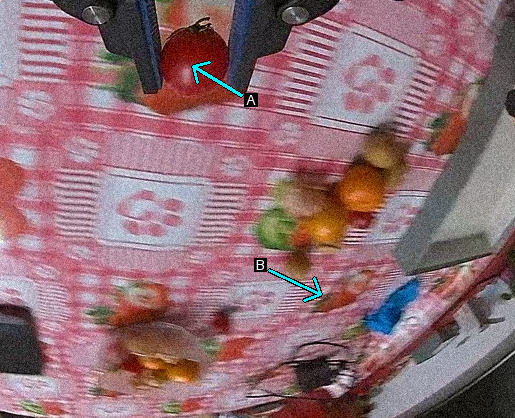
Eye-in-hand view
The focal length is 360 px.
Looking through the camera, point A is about 98 mm away.
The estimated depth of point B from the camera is 404 mm.
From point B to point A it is 350 mm.
